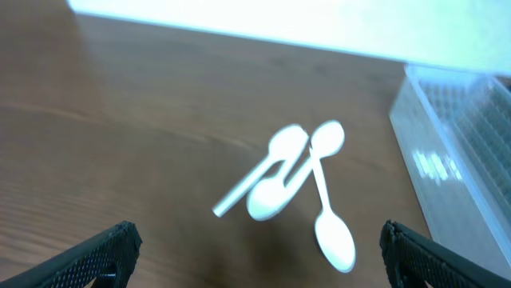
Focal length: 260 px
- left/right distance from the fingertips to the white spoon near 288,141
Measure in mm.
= right: 45
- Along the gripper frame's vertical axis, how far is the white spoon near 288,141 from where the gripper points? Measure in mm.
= down: 86
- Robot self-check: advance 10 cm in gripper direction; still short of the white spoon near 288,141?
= yes
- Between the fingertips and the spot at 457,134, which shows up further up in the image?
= the spot at 457,134
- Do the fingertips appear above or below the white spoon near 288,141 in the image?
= below
